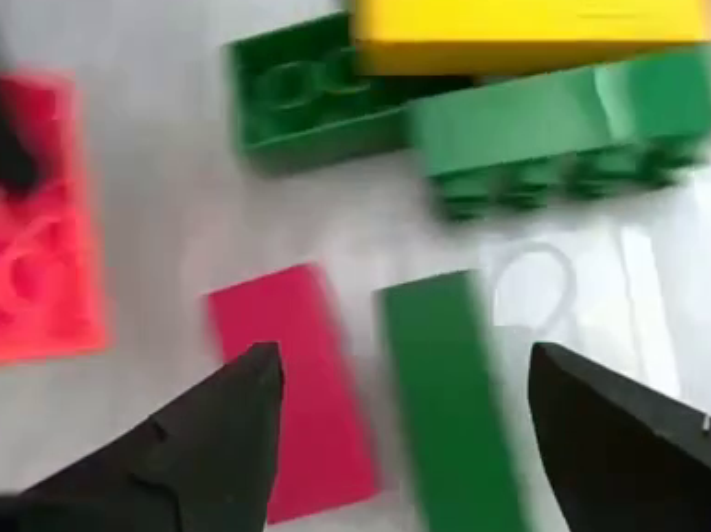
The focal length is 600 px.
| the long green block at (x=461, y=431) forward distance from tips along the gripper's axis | 2.2 cm |
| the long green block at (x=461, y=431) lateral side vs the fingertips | right |
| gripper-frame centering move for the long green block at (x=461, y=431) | right 1.8 cm, down 2.8 cm |
